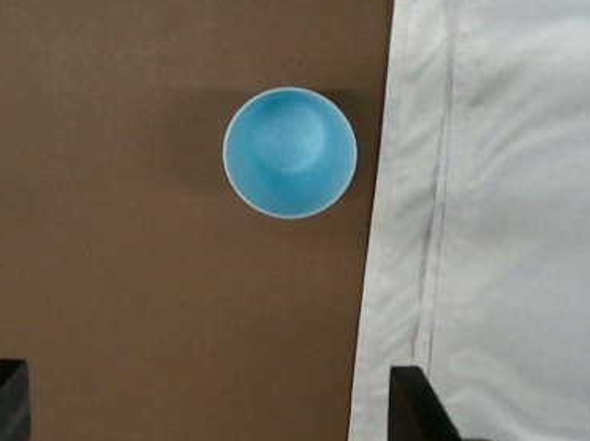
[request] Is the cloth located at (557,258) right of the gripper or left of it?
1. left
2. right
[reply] 2
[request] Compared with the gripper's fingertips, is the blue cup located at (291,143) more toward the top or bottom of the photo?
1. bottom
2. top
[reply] 2
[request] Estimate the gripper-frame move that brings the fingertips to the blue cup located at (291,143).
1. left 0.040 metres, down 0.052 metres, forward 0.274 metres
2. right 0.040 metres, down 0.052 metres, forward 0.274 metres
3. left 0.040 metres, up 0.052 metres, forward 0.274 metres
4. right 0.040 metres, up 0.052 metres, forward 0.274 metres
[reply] 4
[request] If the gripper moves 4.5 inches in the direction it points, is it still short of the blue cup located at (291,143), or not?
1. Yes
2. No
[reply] 1
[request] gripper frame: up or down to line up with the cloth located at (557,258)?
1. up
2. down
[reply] 2
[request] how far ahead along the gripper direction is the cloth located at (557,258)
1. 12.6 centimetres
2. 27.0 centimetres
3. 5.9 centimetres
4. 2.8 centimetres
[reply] 2
